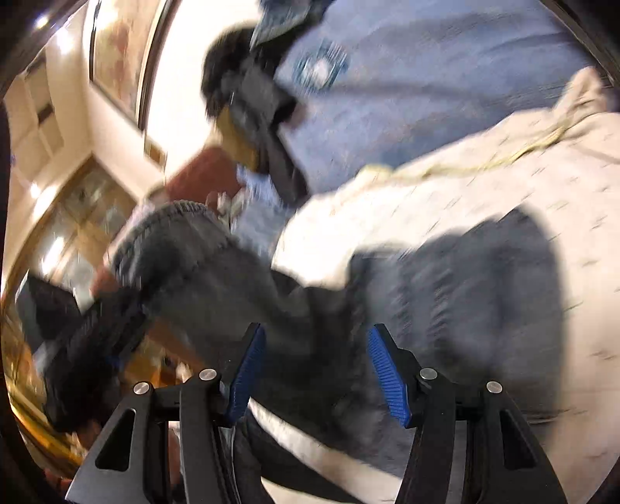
More than 100 centimeters between the camera and the point at <334, 130>?
Options: Yes | No
Answer: No
Using depth, how far is the point at <202, 177> from the point at <371, 175>?
Options: 133 centimeters | 92 centimeters | 64 centimeters | 191 centimeters
Answer: 92 centimeters
What's the distance to the point at <225, 390> from the camera position?
Options: 7 centimeters | 3 centimeters | 5 centimeters
Answer: 7 centimeters
